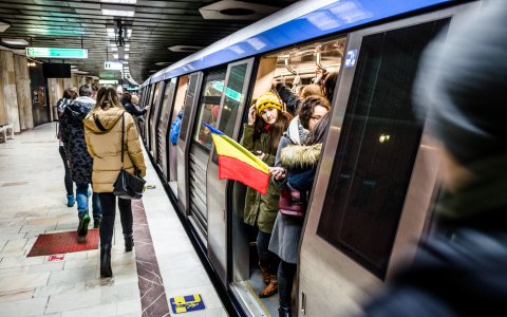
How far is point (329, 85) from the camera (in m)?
2.629
